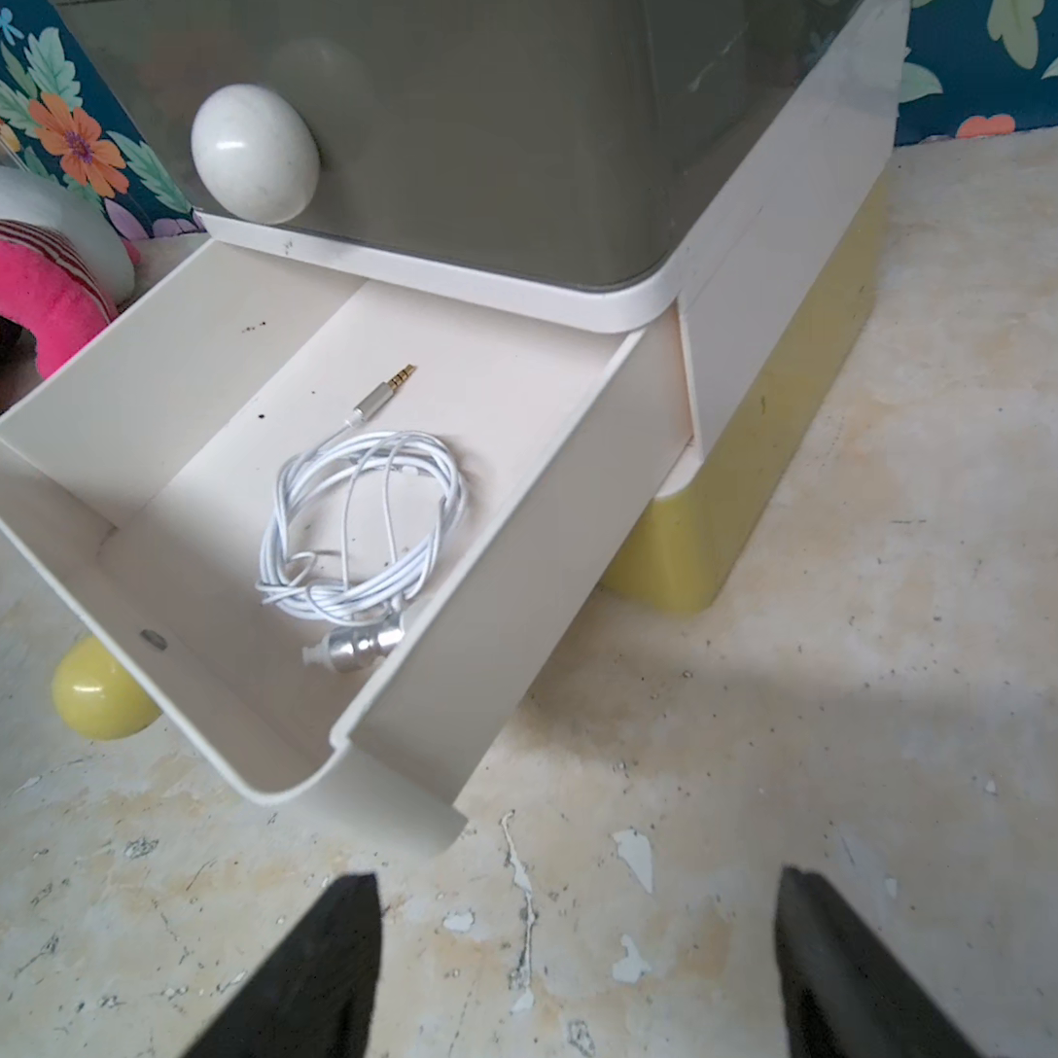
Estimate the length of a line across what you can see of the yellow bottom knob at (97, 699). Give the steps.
True span ≈ 2.5 cm
Opposite edges: (62, 658), (129, 735)
Span in pixels = √((129 − 62)² + (735 − 658)²) = 102 px
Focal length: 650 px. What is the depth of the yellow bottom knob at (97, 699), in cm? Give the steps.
Distance from the camera = focal length × true span / span in pixels = 650 × 2.5 / 102 = 15.9 cm
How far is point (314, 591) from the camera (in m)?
0.188
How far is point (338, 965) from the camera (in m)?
0.081
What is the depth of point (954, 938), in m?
0.186
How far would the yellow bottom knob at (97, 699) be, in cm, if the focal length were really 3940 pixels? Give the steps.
Distance from the camera = focal length × true span / span in pixels = 3940 × 2.5 / 102 = 96.6 cm
